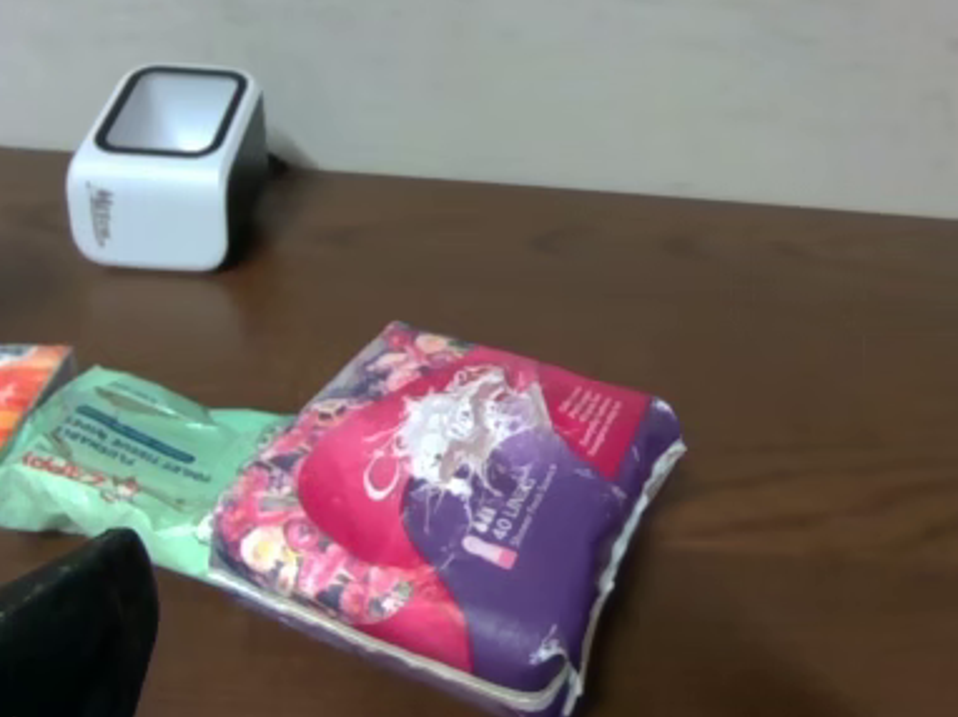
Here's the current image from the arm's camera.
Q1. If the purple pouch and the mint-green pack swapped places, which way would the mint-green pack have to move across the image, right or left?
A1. right

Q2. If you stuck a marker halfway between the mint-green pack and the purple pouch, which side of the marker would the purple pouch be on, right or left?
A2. right

